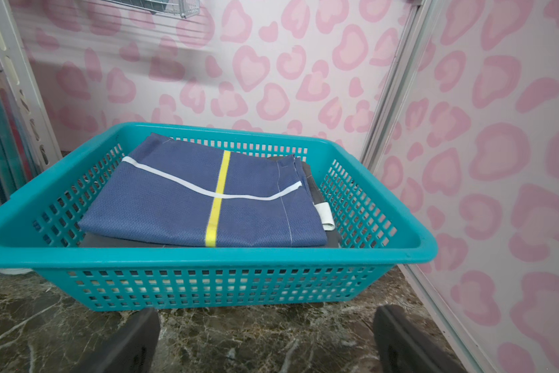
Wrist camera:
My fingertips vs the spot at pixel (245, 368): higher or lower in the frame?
Higher.
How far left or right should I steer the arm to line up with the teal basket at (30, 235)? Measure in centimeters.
18.1 cm left.
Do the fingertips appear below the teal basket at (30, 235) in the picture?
Yes.
